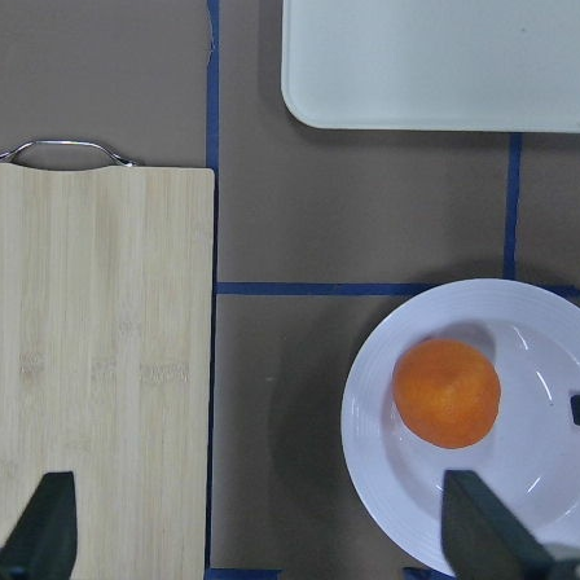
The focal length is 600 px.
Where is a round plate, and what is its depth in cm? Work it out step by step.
Pixel: (549, 466)
Endpoints: (342, 426), (579, 426)
Size in the image = 579 − 342 = 237 px
Actual size ≈ 19.4 cm
Depth = focal length × actual size / size in the image = 600 × 19.4 / 237 = 49.1 cm
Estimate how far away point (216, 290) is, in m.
0.48
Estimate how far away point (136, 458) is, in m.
0.48
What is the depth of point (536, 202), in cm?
48.3
